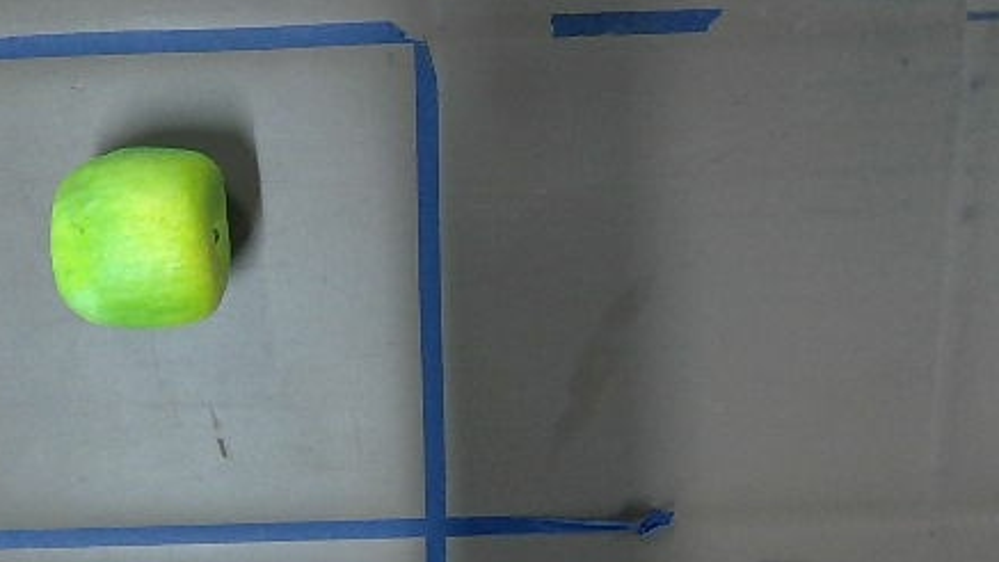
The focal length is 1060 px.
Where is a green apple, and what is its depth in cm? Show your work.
Pixel: (140, 215)
Endpoints: (140, 147), (140, 325)
Span in pixels = 325 - 147 = 178 px
Actual span: about 7.3 cm
Distance = focal length * actual span / span in pixels = 1060 * 7.3 / 178 = 43.5 cm
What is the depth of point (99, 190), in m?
0.421
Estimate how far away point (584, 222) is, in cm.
48.5
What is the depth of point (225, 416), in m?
0.508
